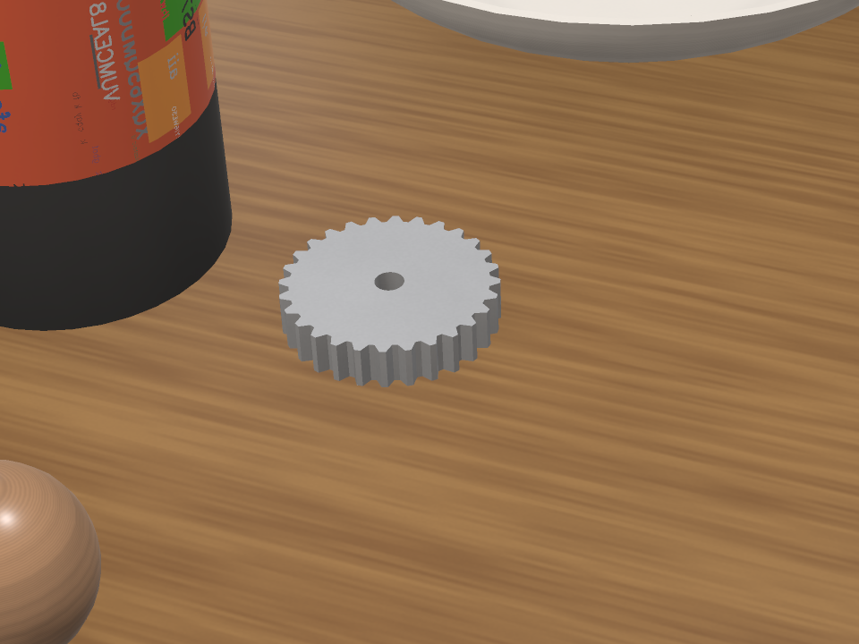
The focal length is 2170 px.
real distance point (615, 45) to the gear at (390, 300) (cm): 9
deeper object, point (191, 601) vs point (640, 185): point (640, 185)
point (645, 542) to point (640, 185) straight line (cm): 12
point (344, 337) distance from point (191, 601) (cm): 7
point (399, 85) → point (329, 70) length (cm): 2
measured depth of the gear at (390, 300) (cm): 48
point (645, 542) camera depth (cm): 43
